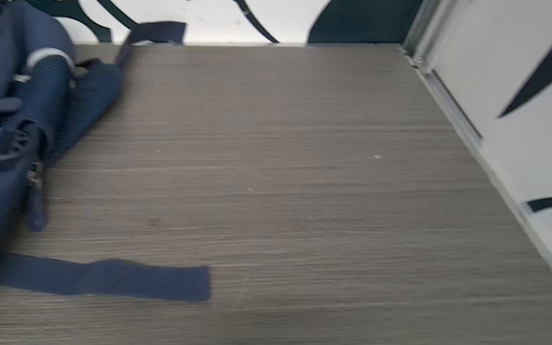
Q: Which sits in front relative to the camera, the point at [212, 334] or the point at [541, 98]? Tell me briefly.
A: That's the point at [212, 334].
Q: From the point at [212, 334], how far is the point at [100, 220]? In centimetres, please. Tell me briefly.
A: Somewhere around 12.1 centimetres.
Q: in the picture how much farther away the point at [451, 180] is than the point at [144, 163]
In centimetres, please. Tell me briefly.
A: Close to 5.7 centimetres.
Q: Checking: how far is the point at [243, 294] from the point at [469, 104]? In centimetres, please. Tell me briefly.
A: They're about 36.0 centimetres apart.
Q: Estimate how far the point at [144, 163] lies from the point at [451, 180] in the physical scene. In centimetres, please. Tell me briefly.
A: Straight line: 27.6 centimetres.
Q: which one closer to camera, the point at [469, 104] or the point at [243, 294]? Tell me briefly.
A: Should be the point at [243, 294].
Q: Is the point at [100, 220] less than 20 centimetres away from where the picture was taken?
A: No.
